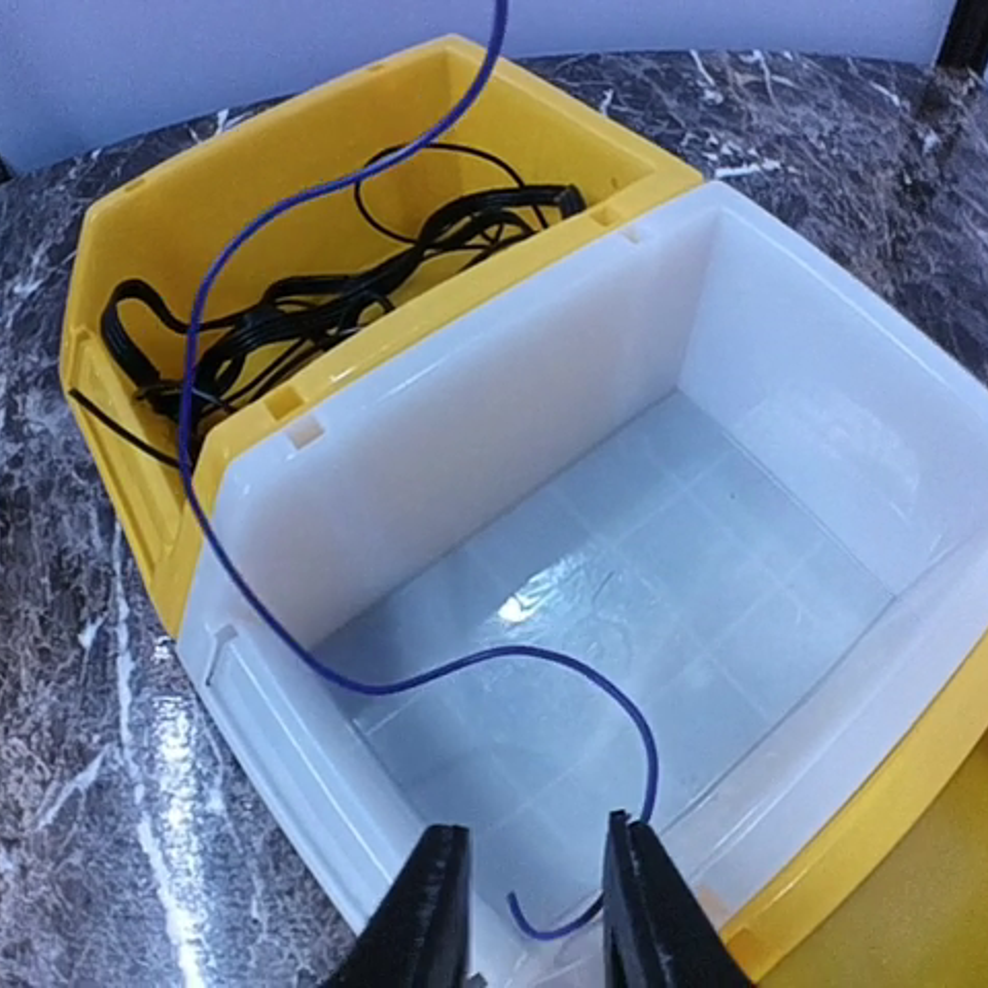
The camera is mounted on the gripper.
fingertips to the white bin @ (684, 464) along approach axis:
14 centimetres
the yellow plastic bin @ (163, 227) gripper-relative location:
left: 12 centimetres, up: 8 centimetres, forward: 14 centimetres
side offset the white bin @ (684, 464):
right: 5 centimetres
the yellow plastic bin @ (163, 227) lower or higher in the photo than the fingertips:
higher
